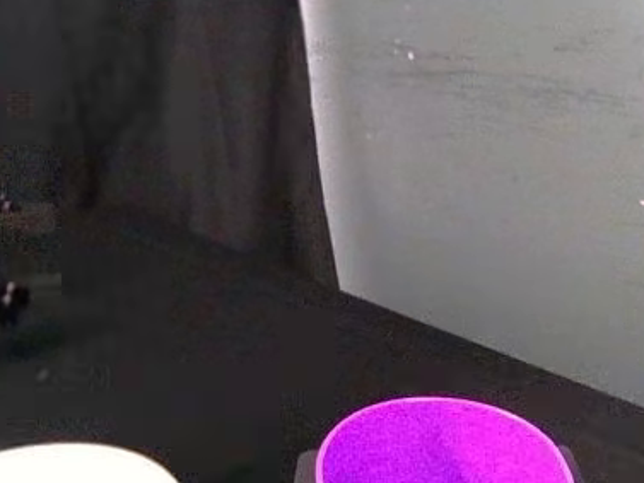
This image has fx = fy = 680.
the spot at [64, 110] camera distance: 0.882 metres
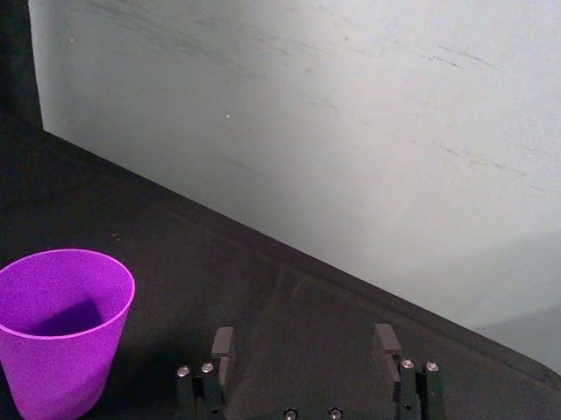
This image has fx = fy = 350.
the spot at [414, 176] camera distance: 0.643 metres
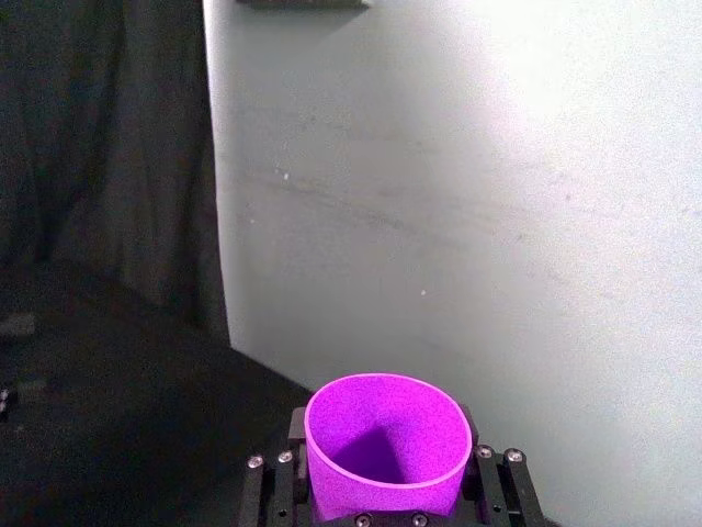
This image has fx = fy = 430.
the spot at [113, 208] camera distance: 0.849 metres
